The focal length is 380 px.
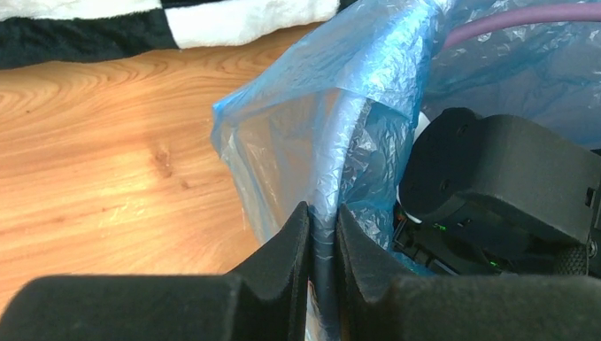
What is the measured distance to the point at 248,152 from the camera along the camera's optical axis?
0.19 m

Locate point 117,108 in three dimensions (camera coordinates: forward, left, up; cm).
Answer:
(38.7, 18.0, 6.1)

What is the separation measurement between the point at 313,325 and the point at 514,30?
175 mm

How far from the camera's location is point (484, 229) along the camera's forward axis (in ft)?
0.55

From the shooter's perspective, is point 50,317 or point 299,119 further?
point 299,119

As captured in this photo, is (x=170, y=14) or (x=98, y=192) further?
(x=98, y=192)

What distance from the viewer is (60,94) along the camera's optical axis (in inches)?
14.99

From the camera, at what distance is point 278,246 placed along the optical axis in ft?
0.33

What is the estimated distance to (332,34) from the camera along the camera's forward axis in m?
0.15

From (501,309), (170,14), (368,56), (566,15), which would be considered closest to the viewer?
(501,309)

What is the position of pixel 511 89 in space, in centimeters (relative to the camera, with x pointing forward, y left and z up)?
(23.3, -13.4, 5.1)

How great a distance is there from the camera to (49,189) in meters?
0.37

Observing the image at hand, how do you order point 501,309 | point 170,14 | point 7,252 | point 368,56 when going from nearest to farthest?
point 501,309, point 368,56, point 170,14, point 7,252

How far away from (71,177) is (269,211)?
279mm

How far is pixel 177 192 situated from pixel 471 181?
306 mm

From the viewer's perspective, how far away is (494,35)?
190 millimetres

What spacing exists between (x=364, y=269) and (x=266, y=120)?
0.326 feet

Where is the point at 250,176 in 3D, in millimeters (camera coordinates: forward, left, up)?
(196, 25, -3)

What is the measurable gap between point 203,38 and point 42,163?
196mm

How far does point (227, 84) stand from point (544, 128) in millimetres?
322

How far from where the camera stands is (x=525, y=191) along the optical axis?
5.49 inches

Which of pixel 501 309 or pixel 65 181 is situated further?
pixel 65 181

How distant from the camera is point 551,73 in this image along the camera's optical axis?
21.3 centimetres
